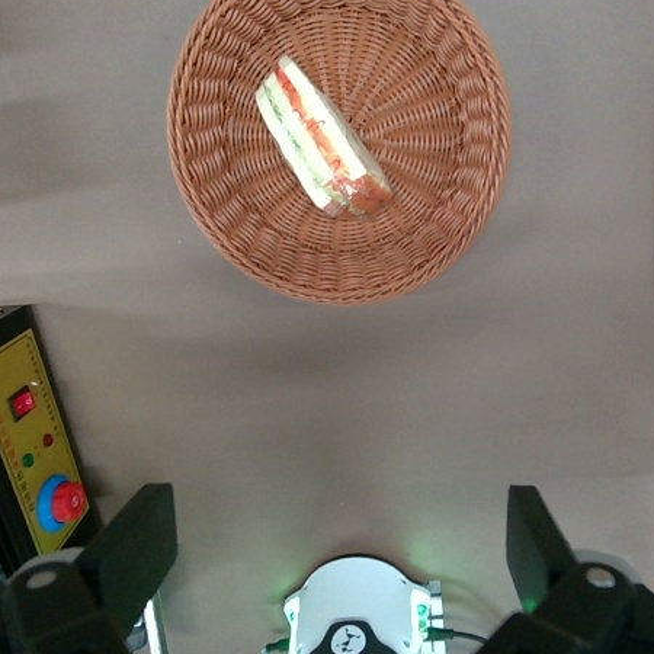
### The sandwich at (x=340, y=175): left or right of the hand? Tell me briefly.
left

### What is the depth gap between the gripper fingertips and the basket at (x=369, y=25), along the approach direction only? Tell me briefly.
About 36.9 cm along the axis.

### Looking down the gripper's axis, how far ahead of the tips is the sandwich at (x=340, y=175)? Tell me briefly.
Around 28.2 cm to go.

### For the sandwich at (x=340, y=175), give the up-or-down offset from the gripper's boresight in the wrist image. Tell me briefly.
Go 11.1 cm up.

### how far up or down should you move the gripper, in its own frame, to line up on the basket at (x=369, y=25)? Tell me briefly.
Estimate: 24.4 cm up.

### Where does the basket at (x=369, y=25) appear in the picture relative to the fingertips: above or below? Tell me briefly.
In the picture, the basket at (x=369, y=25) is above the fingertips.

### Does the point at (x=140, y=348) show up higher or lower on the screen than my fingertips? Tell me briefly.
In the picture, the point at (x=140, y=348) appears higher than the fingertips.

